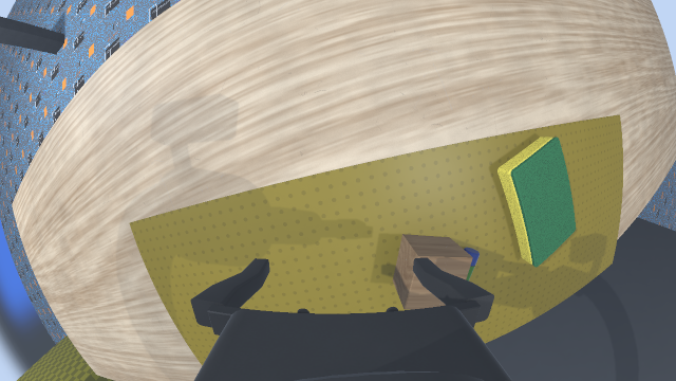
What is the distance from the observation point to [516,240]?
21.2 cm

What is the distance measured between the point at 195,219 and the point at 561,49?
45.2 centimetres

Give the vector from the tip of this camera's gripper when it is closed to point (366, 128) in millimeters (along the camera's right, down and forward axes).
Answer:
(20, -98, 48)

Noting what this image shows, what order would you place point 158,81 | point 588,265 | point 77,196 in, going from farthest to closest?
point 588,265, point 77,196, point 158,81

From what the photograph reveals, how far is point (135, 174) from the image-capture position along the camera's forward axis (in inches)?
7.85

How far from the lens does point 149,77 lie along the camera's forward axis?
182 mm

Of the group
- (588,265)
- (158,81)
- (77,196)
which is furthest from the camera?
(588,265)

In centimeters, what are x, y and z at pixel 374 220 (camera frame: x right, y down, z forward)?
(3.1, 2.6, 20.7)

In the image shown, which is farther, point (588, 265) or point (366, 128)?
point (588, 265)

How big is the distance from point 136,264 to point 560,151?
47.8 centimetres

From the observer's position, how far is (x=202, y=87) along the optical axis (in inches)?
7.34

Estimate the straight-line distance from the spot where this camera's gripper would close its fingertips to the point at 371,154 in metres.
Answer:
0.096

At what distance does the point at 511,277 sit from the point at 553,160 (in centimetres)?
13.8

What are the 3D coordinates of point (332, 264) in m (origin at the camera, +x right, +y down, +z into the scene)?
(-0.004, 0.066, 0.214)

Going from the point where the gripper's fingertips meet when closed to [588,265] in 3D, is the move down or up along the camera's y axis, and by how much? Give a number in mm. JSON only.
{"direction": "down", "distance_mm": 67}

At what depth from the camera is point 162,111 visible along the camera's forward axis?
18.9 cm

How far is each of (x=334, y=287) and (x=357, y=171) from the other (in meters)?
0.109

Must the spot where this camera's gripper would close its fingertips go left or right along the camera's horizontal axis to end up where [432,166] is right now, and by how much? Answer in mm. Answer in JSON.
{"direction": "right", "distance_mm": 78}

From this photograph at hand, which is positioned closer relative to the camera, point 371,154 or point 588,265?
point 371,154

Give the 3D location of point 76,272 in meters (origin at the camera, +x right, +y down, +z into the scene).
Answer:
(-0.436, 0.137, 0.226)

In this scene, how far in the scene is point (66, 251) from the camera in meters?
0.220

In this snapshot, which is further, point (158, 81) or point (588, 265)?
point (588, 265)

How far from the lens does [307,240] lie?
210 mm

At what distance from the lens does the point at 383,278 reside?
8.54 inches

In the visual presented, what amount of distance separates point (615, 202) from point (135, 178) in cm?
65.5

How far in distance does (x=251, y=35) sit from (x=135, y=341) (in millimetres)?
454

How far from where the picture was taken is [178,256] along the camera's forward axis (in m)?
0.214
